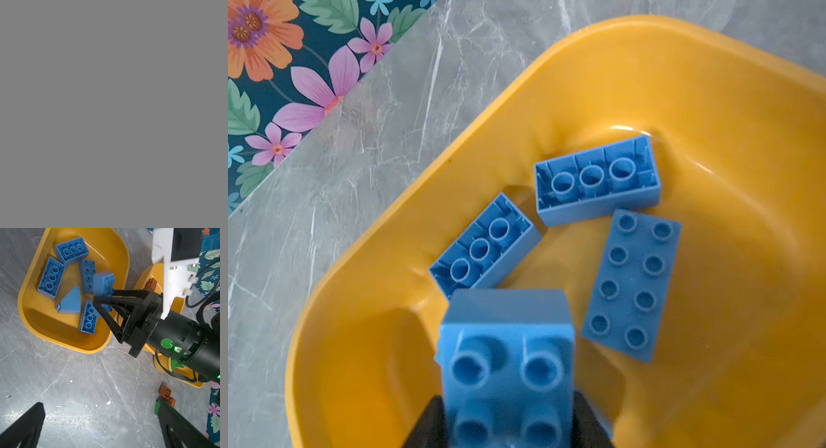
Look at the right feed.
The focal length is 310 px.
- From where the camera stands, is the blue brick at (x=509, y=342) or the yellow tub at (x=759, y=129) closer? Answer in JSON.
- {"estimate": "blue brick"}
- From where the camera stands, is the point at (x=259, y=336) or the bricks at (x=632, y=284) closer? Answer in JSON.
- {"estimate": "bricks at (x=632, y=284)"}
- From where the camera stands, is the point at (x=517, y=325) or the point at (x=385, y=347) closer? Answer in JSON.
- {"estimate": "point at (x=517, y=325)"}
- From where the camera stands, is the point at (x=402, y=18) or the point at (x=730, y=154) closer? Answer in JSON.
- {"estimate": "point at (x=730, y=154)"}
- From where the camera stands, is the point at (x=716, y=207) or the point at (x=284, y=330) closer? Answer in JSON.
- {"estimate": "point at (x=716, y=207)"}
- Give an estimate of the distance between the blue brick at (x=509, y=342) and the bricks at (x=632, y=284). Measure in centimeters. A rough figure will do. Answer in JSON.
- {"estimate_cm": 10}
